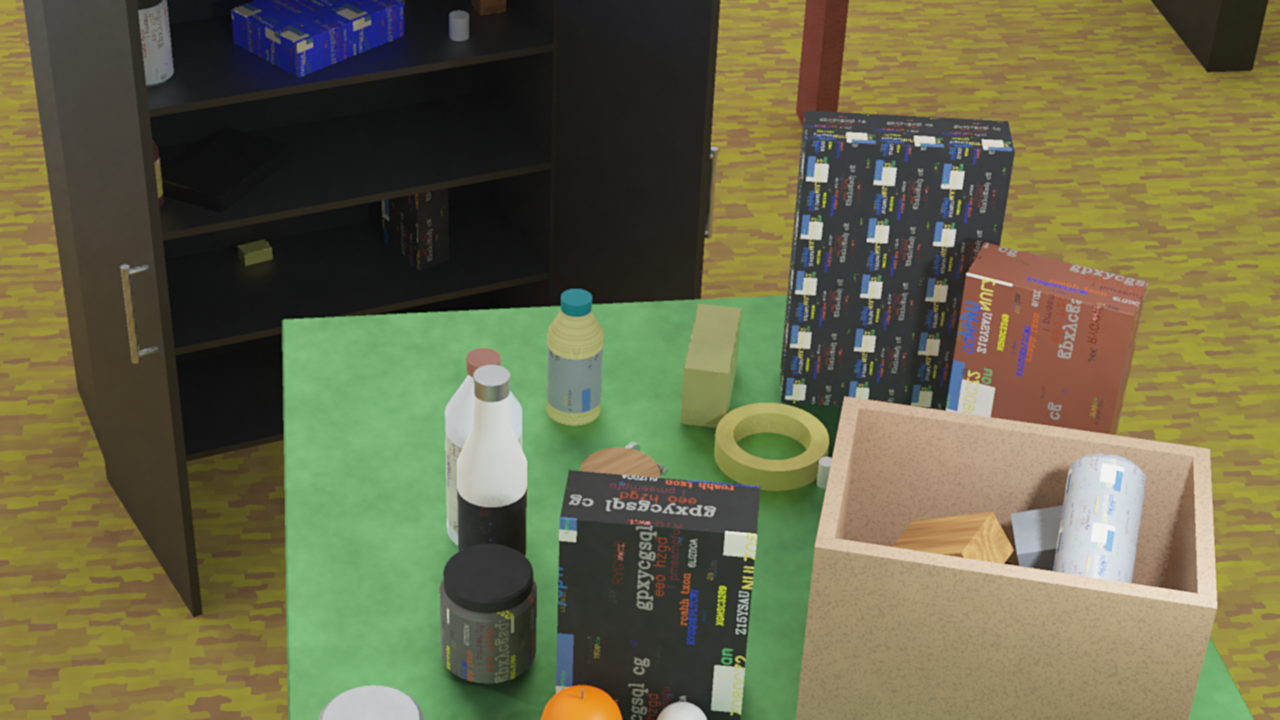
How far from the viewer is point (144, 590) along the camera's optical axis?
3.081 meters

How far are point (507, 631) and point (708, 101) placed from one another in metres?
1.326

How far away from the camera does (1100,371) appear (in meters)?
1.909

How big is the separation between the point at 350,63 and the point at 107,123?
502mm

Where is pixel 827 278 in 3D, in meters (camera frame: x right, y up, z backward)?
(0.181, 0.079, -2.043)

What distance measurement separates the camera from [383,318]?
2227 mm

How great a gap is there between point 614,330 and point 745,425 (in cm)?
22.2

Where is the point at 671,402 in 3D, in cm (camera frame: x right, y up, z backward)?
(3.2, -4.3, -212.3)

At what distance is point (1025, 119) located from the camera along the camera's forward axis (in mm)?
4379

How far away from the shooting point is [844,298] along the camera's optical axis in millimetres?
2055

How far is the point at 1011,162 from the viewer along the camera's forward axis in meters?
1.962

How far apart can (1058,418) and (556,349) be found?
0.480 metres

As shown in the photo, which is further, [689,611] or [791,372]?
[791,372]

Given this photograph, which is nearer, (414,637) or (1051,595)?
(1051,595)

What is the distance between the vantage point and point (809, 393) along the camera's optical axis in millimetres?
2122

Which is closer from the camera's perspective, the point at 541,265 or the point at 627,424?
the point at 627,424

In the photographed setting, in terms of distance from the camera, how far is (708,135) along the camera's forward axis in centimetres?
295.3
